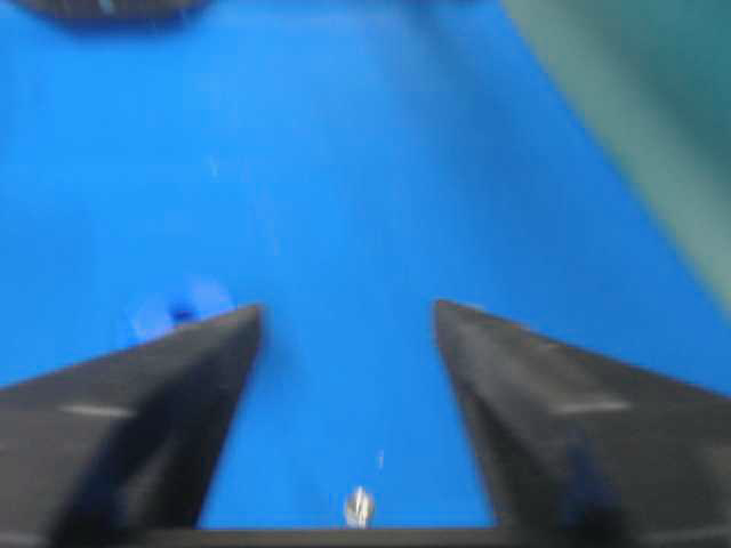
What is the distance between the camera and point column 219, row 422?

The camera is 11.3 cm from point column 219, row 422.

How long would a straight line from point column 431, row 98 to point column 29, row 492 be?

About 55.9 cm, straight-line.

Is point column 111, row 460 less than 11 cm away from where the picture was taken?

yes

